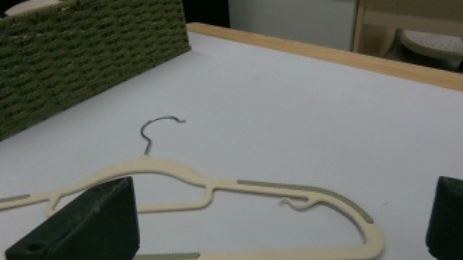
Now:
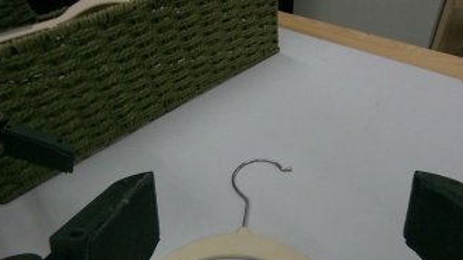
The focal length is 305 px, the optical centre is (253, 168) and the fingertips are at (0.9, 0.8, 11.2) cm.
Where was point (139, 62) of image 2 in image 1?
[66, 51]
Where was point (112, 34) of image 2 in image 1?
[42, 28]
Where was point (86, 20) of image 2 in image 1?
[19, 16]
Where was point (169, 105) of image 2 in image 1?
[97, 89]
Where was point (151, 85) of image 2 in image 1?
[79, 71]
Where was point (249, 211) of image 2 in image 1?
[150, 146]
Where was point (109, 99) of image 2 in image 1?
[43, 80]
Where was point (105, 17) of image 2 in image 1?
[35, 15]
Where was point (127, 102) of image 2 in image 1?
[59, 84]
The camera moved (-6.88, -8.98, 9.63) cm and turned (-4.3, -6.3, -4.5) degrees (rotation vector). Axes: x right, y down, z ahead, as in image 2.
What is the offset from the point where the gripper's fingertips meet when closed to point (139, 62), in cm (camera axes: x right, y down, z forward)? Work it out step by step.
Match in image 1: (66, 51)
Lens distortion: small
With the camera's turn undone = (66, 51) rotated by (4.3, 6.3, 4.5) degrees = (114, 19)
Parallax in y = 19 − 62 = -43 px
Pixels from centre = 19 − 168 = -149 px
Depth = (focal length × move down − pixels from centre × move ahead) / parallax = (305 × (-8.98) − (-149) × 9.63) / (-43) = (-2738.9 − (-1434.87)) / (-43) = -1304.03 / (-43) = 30.3 cm
Right of the camera = (x − centre x) × depth / focal length = (139 − 253) × 30.3 / 305 = -11.3 cm
Down from the camera = (y − centre y) × depth / focal length = (62 − 168) × 30.3 / 305 = -10.5 cm
Offset = (right, down, depth) − fingertips = (-11.3, -10.5, 30.3) − (0.9, 0.8, 11.2) = (-12.2, -11.3, 19.1) cm
Between the fingers? no
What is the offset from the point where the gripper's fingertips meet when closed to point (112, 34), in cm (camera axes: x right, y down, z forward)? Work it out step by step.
Match in image 1: (42, 28)
Lens distortion: small
With the camera's turn undone = (42, 28) rotated by (4.3, 6.3, 4.5) degrees = (93, -5)
Parallax in y = -5 − 34 = -39 px
Pixels from centre = -5 − 168 = -173 px
Depth = (focal length × move down − pixels from centre × move ahead) / parallax = (305 × (-8.98) − (-173) × 9.63) / (-39) = (-2738.9 − (-1665.99)) / (-39) = -1072.91 / (-39) = 27.5 cm
Right of the camera ≈ -12.8 cm
Down from the camera ≈ -12.2 cm
Offset = (right, down, depth) − fingertips = (-12.8, -12.2, 27.5) − (0.9, 0.8, 11.2) = (-13.7, -13.0, 16.3) cm
Between the fingers? no
